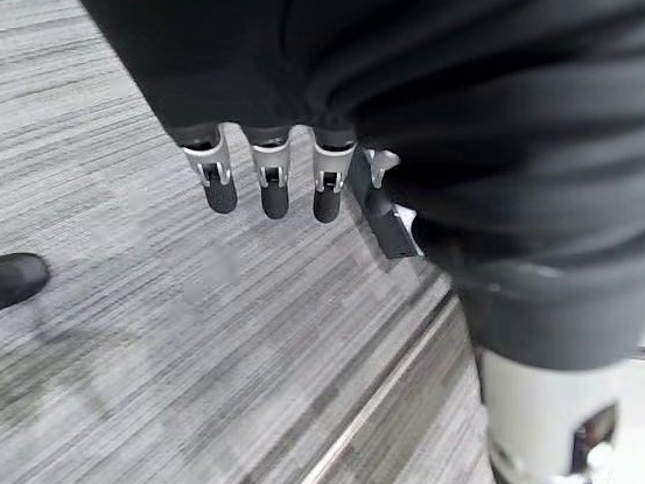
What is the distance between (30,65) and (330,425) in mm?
783

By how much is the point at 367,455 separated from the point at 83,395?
56.1cm

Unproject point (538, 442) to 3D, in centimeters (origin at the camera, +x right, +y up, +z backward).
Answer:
(3.8, -3.5, -6.3)

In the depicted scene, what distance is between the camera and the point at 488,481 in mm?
999

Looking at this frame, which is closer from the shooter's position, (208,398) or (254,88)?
(254,88)

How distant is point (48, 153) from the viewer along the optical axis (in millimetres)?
518

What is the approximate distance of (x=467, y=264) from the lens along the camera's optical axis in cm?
6.4

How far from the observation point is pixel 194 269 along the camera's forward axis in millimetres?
611

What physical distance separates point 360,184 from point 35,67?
23.67 inches

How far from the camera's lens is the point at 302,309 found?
0.722 m

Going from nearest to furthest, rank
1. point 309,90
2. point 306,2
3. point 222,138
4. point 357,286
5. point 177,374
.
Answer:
point 306,2, point 309,90, point 222,138, point 177,374, point 357,286

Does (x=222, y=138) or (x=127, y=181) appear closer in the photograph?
(x=222, y=138)

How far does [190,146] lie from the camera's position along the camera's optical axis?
0.129 meters

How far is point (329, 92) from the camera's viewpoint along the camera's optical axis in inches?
2.76

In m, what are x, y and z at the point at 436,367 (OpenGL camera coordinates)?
(0.291, -0.323, -0.923)

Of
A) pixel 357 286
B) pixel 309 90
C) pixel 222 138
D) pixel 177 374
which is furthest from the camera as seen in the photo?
pixel 357 286

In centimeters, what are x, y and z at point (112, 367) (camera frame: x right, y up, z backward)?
(-30.8, -18.5, -53.1)

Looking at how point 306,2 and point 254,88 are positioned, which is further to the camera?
point 254,88

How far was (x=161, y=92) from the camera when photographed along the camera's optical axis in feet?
0.282

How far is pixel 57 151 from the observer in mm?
525

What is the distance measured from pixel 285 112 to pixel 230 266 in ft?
1.928

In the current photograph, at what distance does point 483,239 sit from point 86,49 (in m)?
0.695

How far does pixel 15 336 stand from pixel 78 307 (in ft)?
0.251
